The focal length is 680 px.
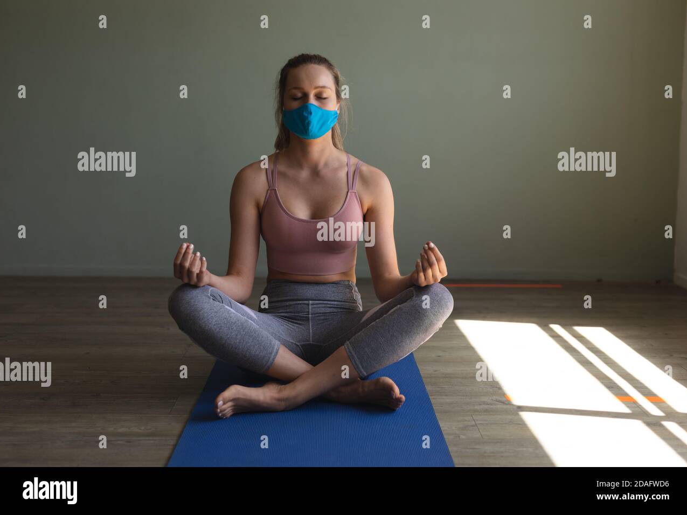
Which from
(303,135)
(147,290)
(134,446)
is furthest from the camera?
(147,290)

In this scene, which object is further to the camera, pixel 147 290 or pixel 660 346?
pixel 147 290

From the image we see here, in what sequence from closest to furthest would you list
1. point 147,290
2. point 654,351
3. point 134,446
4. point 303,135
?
1. point 134,446
2. point 303,135
3. point 654,351
4. point 147,290

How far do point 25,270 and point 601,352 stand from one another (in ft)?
11.3

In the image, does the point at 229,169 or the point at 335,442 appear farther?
the point at 229,169

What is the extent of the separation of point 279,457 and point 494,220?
115 inches

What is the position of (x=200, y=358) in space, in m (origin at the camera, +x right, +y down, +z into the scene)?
(-0.54, 0.38, 2.58)

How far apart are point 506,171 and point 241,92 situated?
1.71m

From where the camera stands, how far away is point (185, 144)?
4.26 meters

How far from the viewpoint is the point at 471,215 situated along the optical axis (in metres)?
4.31

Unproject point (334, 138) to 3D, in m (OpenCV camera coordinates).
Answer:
(-0.03, -0.42, 2.39)

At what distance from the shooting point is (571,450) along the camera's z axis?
1.78m

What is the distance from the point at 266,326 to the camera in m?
2.11

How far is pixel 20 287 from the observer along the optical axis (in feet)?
12.9

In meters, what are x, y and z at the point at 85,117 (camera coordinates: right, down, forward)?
(-1.58, -0.86, 4.22)

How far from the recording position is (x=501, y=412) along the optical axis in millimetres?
2053

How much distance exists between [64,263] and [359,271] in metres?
1.87

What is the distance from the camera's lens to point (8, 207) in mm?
4297

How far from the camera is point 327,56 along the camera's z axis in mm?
4176

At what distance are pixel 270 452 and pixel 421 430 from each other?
0.43 meters

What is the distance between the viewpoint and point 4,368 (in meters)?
2.41

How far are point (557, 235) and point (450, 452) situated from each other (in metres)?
2.83

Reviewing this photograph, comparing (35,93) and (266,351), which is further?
(35,93)
